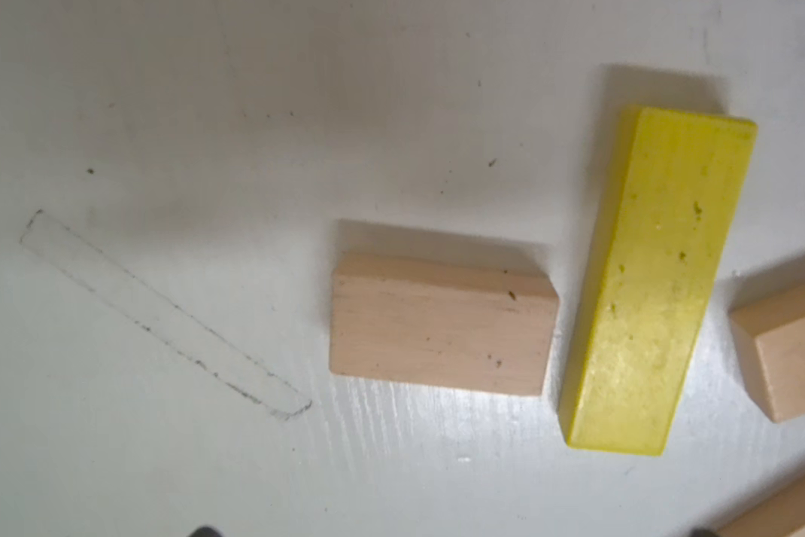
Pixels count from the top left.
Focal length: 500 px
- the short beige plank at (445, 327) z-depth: 13 centimeters
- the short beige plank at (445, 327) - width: 3 centimeters
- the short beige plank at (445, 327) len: 6 centimeters
